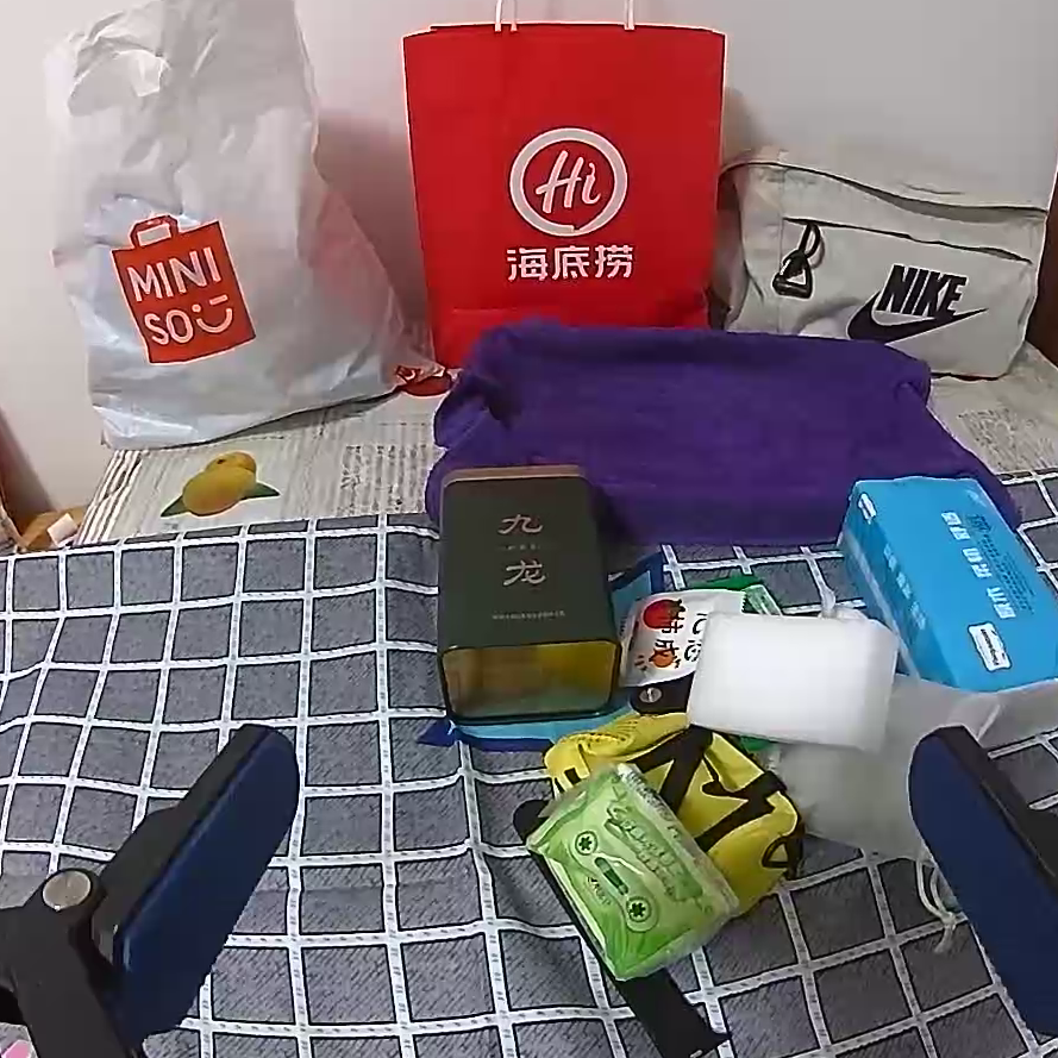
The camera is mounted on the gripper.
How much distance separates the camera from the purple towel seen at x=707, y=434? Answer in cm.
52.3
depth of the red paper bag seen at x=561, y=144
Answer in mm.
475
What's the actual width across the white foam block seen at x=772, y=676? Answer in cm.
5.0
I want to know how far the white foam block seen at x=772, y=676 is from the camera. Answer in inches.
11.2
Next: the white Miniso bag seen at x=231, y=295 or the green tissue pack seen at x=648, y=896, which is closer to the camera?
green tissue pack
